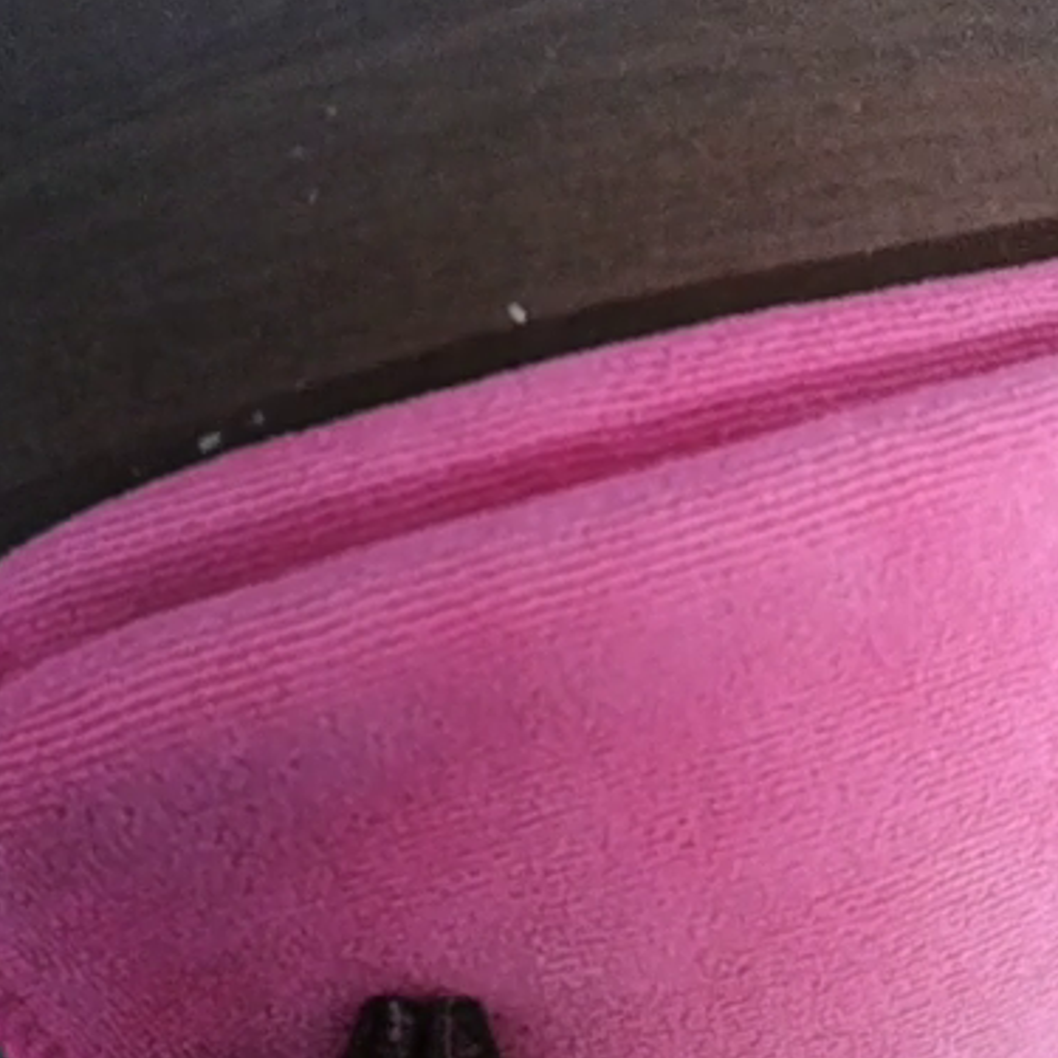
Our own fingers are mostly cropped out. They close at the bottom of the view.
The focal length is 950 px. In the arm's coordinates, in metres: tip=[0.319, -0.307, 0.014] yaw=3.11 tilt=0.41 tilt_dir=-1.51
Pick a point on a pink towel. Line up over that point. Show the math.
Pink towel: pixel (771, 703)
Going straight down, the gripper lands at: (422, 1019)
Error right in the picture ≈ 0.033 m
Error up in the picture ≈ 0.039 m
Picture right, in the arm's axes = (cos(yaw), sin(yaw)) = (cos(3.11), sin(3.11)) = (-1.000, 0.032)
Picture up, in the arm's axes = (-sin(yaw), cos(yaw)) = (-0.032, -1.000)
Move = error right × picture right + error up × picture up = 0.033 × (-1.000, 0.032) + 0.039 × (-0.032, -1.000) = (-0.034, -0.038) m
Goal = tip + move = (0.319, -0.307) + (-0.034, -0.038) = (0.285, -0.345) m
Distance to move = √((-0.034)² + (-0.038)²) = 0.051 m
Lined up before moving (within 0.02 m)? 0.051 ≥ 0.02, so no
